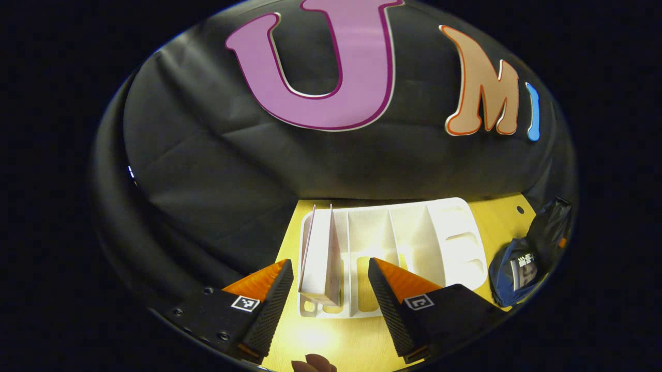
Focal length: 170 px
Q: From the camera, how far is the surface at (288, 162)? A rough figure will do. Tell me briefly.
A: Approximately 38 cm.
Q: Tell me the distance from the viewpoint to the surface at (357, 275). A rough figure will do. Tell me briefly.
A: About 36 cm.
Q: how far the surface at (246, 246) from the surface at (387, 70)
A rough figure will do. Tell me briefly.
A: roughly 65 cm
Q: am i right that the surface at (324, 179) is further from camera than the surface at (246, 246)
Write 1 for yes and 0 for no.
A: 0
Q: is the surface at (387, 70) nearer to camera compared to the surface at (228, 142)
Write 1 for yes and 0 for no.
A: 1
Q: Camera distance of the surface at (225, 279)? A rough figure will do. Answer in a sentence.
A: The camera is 42 cm from the surface at (225, 279).
